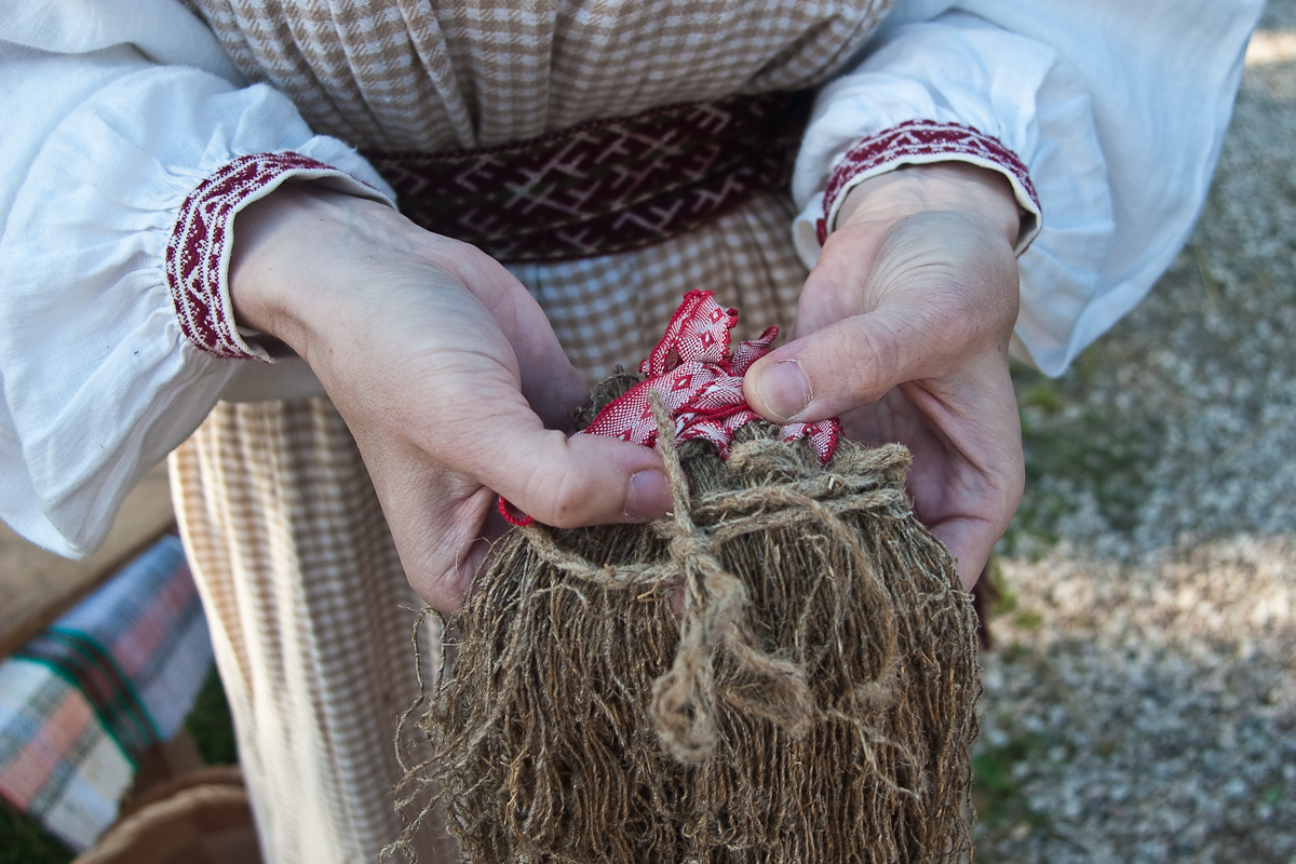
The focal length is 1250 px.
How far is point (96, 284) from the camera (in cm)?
40.3
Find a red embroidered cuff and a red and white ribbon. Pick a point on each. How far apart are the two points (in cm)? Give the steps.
Red embroidered cuff: pixel (927, 151), depth ~ 45.3 cm
Red and white ribbon: pixel (696, 388), depth ~ 40.1 cm
Difference across the image ~ 12.3 cm
Depth difference = 45.3 - 40.1 = 5.2 cm
Straight-line distance = sqrt(difference across the image**2 + depth difference**2) = sqrt(12.3**2 + 5.2**2) = 13.4 cm
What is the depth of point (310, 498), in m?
0.525
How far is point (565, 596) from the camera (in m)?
0.370
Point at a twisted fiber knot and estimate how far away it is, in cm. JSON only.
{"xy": [727, 592], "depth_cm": 33.4}
